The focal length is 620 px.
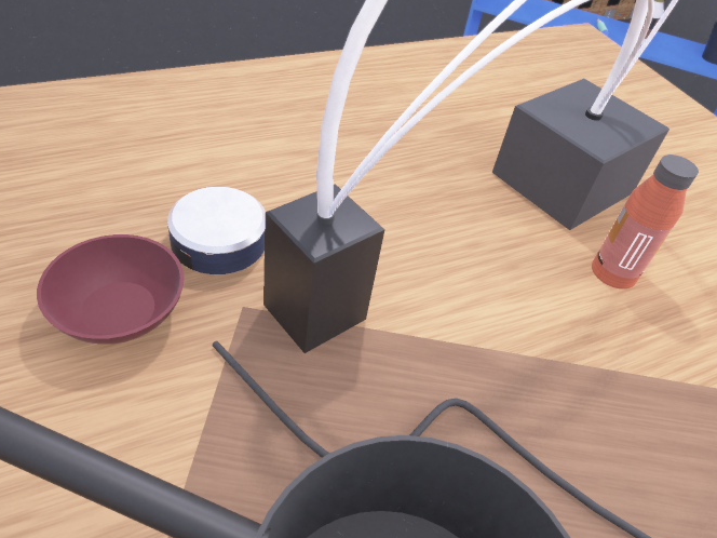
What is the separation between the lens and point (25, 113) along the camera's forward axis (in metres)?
0.659

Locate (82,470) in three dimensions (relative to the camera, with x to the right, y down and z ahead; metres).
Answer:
(-0.132, 0.096, 0.295)

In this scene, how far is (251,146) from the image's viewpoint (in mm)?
668

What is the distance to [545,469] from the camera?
0.443 meters

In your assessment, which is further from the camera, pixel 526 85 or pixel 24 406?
pixel 526 85

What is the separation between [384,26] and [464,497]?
2.619 m

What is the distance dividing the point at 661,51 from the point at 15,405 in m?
1.630

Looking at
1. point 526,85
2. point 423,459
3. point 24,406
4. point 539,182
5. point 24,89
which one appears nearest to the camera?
point 423,459

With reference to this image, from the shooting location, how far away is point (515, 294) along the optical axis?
565 mm

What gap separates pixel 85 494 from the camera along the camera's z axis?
29.6 centimetres

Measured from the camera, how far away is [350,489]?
37.6 centimetres

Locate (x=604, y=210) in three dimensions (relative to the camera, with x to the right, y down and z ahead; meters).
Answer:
(0.259, -0.062, 0.662)

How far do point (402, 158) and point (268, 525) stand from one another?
1.521ft

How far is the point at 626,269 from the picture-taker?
22.38 inches

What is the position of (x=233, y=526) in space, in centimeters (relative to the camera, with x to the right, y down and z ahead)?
(-6.0, 12.4, 30.0)

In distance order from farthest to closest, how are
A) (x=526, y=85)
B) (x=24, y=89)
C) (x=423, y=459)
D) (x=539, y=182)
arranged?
(x=526, y=85) > (x=24, y=89) > (x=539, y=182) > (x=423, y=459)

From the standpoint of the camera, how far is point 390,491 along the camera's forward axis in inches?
15.30

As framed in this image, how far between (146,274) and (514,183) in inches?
15.23

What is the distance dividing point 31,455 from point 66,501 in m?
0.118

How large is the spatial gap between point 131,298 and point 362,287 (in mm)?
189

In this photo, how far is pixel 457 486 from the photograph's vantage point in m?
0.369

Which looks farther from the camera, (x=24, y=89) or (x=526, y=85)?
(x=526, y=85)

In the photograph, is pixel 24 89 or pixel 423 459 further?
pixel 24 89
